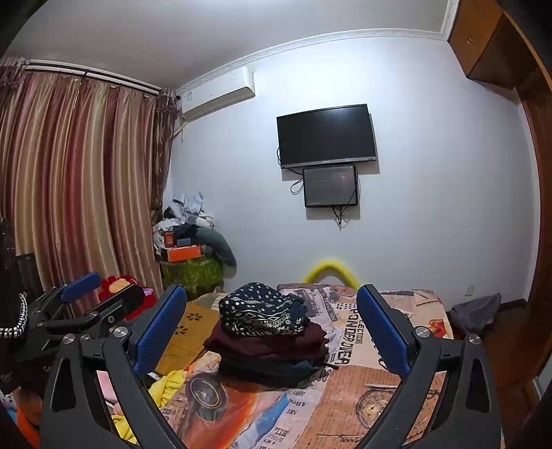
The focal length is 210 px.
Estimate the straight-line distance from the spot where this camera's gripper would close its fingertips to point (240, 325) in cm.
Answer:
35.8

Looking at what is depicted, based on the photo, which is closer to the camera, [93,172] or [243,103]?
[93,172]

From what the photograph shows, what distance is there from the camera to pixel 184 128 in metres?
2.02

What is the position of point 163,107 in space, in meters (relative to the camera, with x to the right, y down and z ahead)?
(-1.157, -1.323, 1.838)

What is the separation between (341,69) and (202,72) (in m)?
1.41

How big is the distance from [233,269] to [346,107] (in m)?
1.68

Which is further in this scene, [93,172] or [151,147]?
[151,147]

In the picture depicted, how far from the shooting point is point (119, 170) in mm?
1480

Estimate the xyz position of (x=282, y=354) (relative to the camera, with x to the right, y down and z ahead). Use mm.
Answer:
(28, 274, 406)

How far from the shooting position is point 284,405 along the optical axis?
346mm

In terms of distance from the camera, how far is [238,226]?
186.0 cm

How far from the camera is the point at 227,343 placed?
1.337 feet

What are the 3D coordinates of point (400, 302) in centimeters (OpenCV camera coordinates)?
(52.7, 29.8, 70.3)

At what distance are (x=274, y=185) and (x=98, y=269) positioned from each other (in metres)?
1.59

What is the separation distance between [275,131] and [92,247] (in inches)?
68.79

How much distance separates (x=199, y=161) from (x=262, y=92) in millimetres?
897

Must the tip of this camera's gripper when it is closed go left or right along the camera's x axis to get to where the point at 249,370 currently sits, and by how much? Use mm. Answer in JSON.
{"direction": "left", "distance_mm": 52}

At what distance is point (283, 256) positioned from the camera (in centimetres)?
171.5

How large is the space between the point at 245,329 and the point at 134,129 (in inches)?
81.92

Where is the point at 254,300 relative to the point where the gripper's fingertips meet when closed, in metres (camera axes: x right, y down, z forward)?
(-0.037, 0.132, 0.349)

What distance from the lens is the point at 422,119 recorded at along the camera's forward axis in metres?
1.11

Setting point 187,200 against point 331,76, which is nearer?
point 331,76

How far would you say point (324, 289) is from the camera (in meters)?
0.89

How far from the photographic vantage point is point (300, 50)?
1379 mm

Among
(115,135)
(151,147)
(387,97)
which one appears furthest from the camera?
(151,147)

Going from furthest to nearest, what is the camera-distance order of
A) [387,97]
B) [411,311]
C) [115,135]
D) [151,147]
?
[151,147], [115,135], [387,97], [411,311]

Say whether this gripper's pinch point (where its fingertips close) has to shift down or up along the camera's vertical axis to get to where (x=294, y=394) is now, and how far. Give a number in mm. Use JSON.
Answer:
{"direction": "down", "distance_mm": 356}
